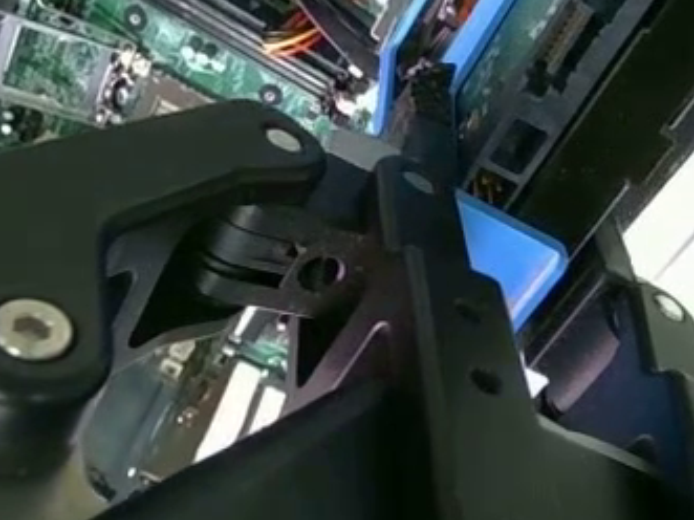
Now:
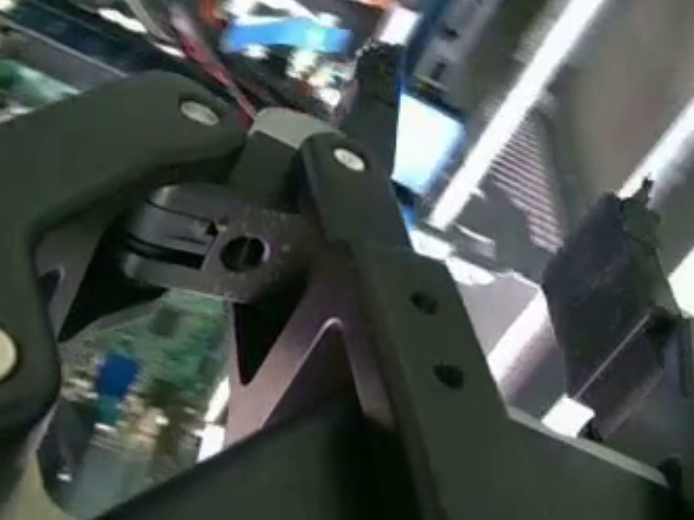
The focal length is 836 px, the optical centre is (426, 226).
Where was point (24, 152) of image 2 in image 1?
on the gripper
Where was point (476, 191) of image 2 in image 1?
hidden
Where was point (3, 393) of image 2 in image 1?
on the gripper
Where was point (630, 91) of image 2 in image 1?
hidden
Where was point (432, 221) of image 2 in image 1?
hidden
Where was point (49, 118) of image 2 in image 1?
on the gripper
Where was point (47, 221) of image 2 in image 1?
on the gripper
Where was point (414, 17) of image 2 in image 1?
out of view
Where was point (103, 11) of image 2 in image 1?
out of view
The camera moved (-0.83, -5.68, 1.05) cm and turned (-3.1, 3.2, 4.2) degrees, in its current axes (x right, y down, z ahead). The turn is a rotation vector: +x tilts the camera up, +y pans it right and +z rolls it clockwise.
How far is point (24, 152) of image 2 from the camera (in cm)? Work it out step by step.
Same point in image 1: it moves with the camera, so can't triangulate
Depth ≈ 8.3 cm
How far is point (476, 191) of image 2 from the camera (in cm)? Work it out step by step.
Same point in image 1: hidden, so can't triangulate
Depth ≈ 29.5 cm
